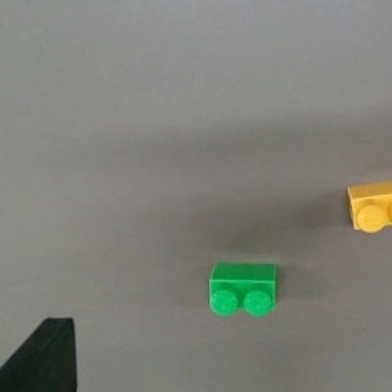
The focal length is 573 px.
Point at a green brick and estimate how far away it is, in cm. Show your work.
Position in the image: (244, 289)
Endpoints: (208, 289), (276, 289)
Size in the image = 276 − 208 = 68 px
True size ≈ 6.5 cm
Distance = focal length × true size / size in the image = 573 × 6.5 / 68 = 54.8 cm
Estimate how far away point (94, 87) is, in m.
0.542
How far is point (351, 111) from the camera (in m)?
0.544
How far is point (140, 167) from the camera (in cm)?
55.8
